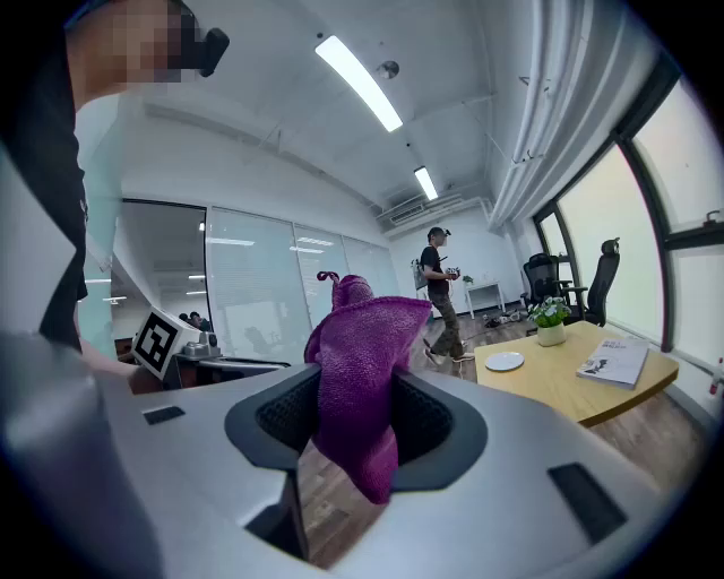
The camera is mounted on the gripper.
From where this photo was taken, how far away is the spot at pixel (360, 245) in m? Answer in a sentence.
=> The camera's distance to the spot at pixel (360, 245) comes out to 3.70 meters.
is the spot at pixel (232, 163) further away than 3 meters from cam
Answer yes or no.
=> No
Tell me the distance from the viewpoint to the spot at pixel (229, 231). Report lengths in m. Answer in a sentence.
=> The spot at pixel (229, 231) is at a depth of 1.56 meters.
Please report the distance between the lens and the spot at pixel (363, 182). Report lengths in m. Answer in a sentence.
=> The camera's distance to the spot at pixel (363, 182) comes out to 3.31 meters.
